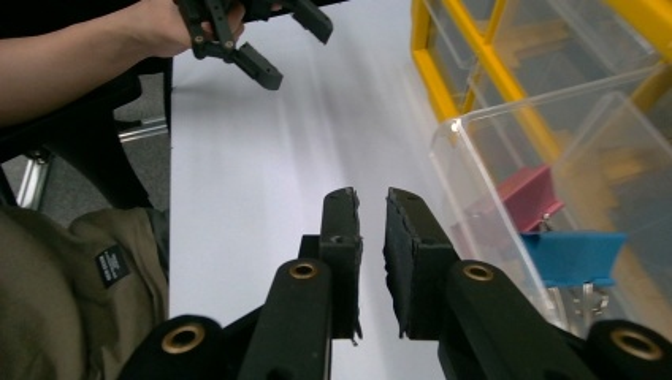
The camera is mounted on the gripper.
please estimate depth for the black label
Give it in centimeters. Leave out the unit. 39.3
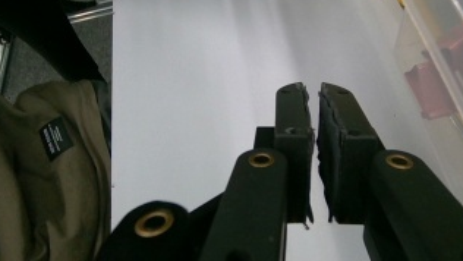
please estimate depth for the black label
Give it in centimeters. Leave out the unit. 36.5
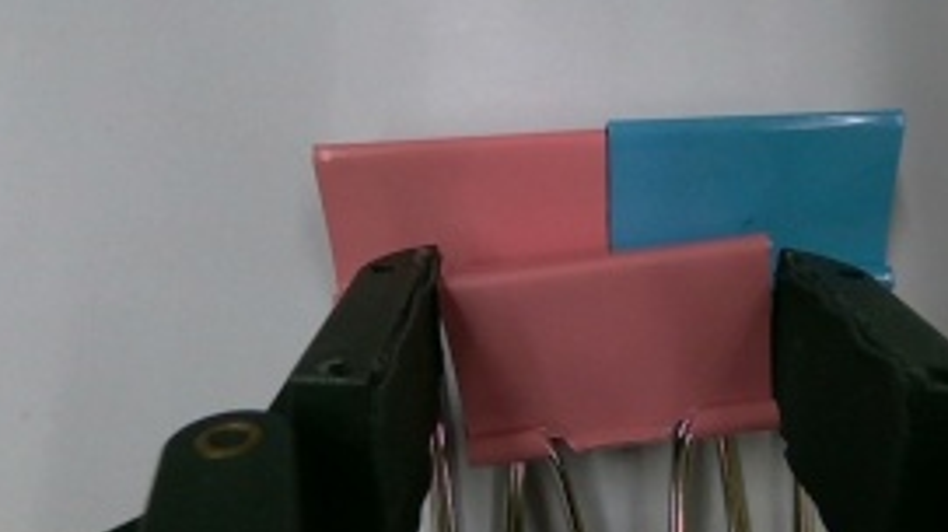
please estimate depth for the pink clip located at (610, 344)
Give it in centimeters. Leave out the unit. 8.6
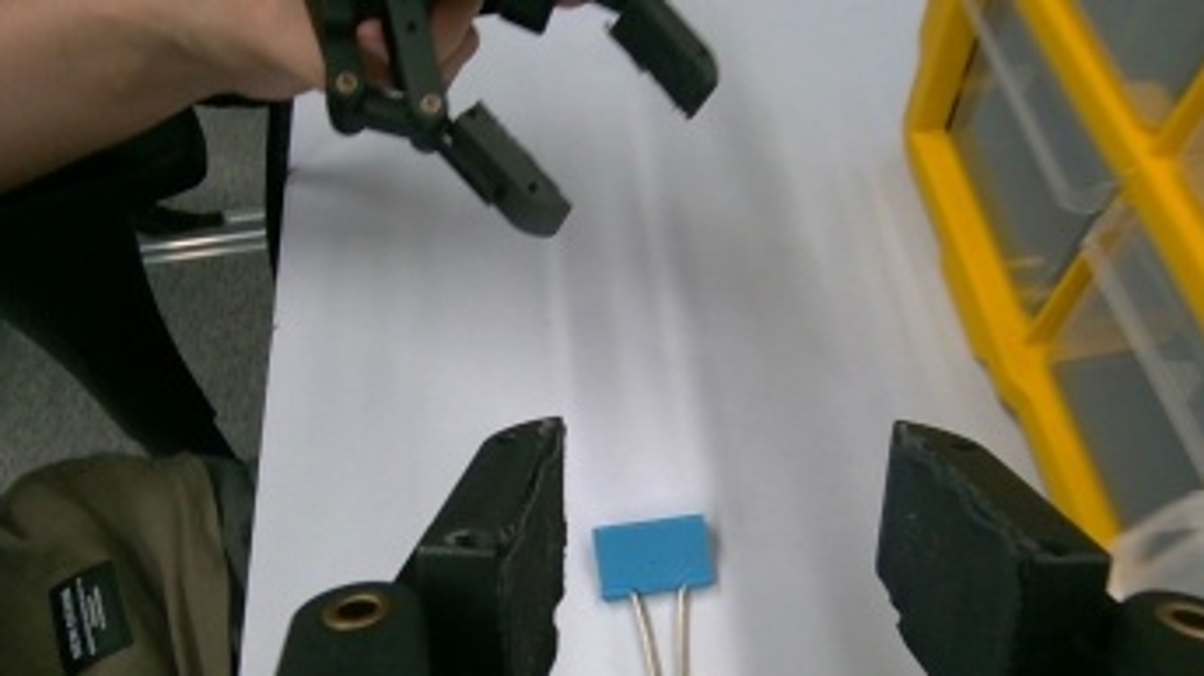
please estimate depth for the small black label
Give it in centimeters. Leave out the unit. 33.9
